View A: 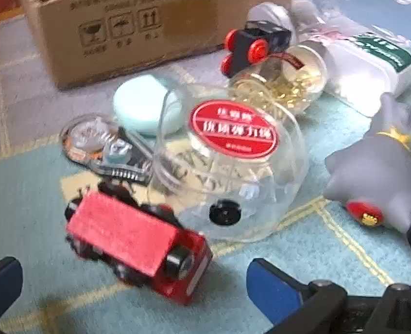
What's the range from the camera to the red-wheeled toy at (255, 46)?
Roughly 24.8 centimetres.
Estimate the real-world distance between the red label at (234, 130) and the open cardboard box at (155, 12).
Roughly 15.8 centimetres.
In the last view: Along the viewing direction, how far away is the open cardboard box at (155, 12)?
Roughly 27.3 centimetres.
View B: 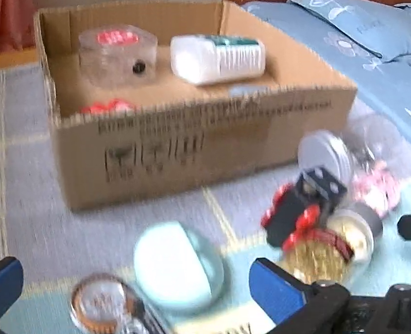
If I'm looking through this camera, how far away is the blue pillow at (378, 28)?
Roughly 98.6 centimetres.
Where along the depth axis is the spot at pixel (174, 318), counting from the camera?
Roughly 19.6 centimetres.
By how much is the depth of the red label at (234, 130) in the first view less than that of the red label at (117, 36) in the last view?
17.3 centimetres.
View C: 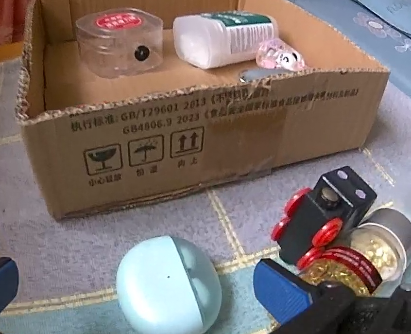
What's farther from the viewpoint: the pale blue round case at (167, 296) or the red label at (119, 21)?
The red label.
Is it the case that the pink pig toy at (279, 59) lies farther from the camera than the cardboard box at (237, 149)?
Yep.
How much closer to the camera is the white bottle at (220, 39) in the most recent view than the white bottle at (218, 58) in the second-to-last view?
4.7 centimetres.
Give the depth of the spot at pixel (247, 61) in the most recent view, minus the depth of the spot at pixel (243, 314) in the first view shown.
17.8 centimetres.
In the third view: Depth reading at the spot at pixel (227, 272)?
Roughly 19.9 centimetres.
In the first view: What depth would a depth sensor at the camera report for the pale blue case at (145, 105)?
Roughly 22.8 centimetres.
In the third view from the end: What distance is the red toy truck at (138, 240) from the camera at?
Roughly 12.1 centimetres.
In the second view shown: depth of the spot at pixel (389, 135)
Roughly 39.7 centimetres.
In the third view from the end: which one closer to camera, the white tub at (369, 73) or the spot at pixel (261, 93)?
The spot at pixel (261, 93).
